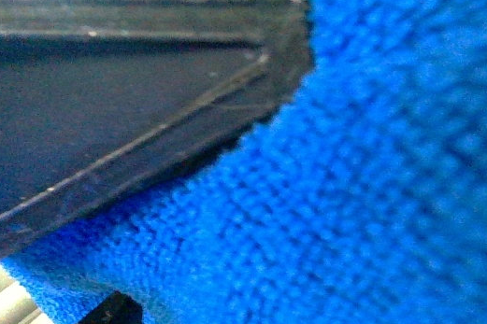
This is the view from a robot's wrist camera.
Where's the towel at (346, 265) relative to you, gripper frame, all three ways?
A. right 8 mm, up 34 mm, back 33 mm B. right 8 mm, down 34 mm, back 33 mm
A.
